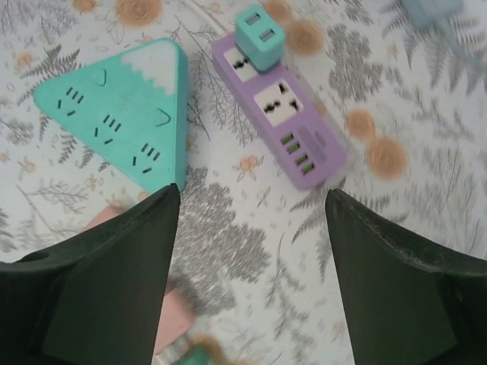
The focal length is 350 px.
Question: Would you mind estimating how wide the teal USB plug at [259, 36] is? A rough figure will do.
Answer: 5cm

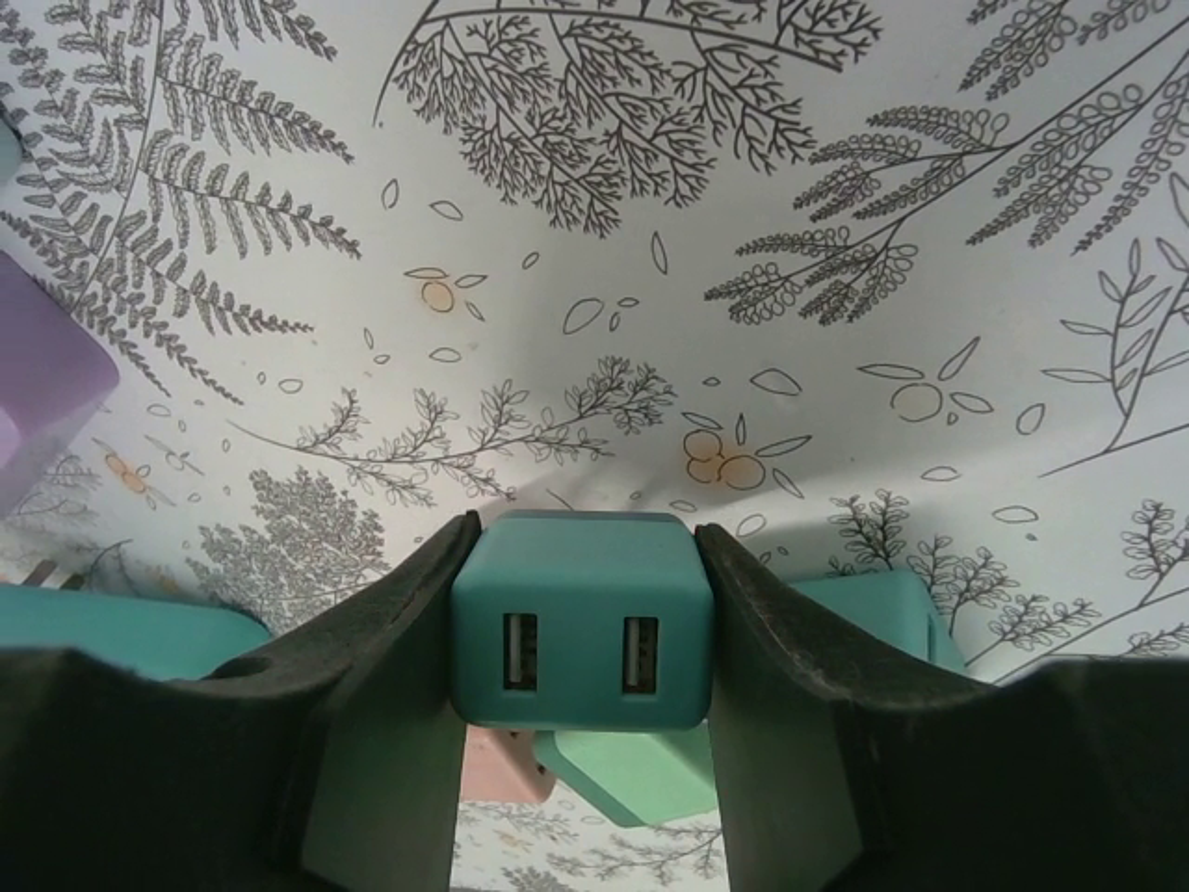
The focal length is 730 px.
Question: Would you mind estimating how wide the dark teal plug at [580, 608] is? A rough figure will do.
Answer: 4cm

